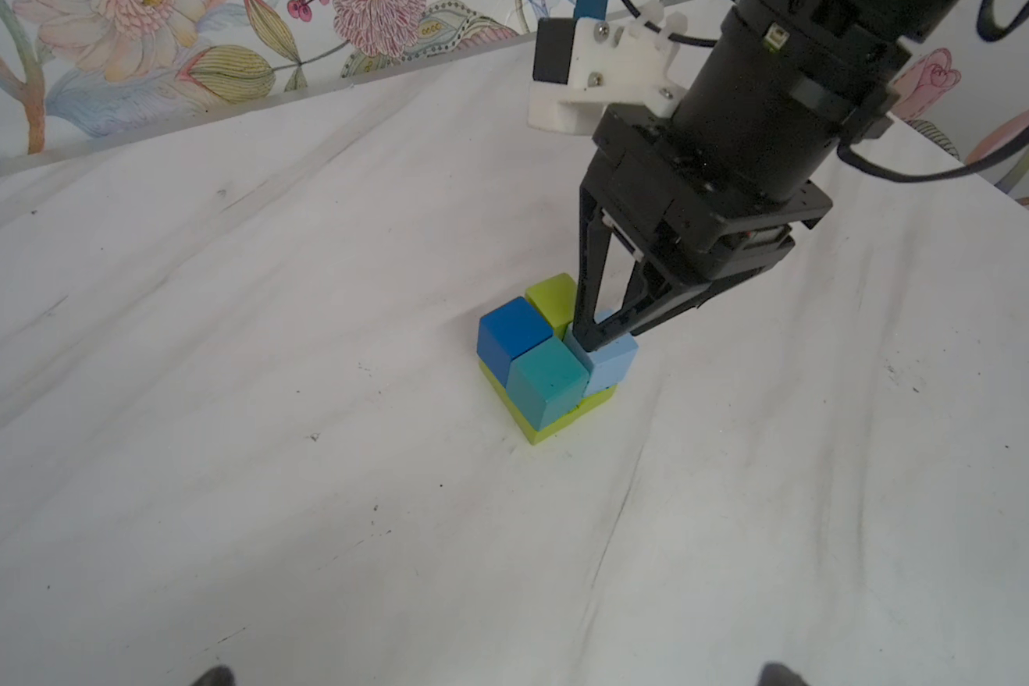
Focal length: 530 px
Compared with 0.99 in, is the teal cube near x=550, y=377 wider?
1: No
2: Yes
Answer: 2: Yes
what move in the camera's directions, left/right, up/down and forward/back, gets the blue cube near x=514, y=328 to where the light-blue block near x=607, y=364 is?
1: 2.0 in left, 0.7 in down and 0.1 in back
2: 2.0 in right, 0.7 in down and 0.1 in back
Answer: 2: 2.0 in right, 0.7 in down and 0.1 in back
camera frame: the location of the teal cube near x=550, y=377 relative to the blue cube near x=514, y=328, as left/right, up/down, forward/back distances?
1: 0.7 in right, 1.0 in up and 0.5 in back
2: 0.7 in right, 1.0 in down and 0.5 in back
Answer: 2: 0.7 in right, 1.0 in down and 0.5 in back
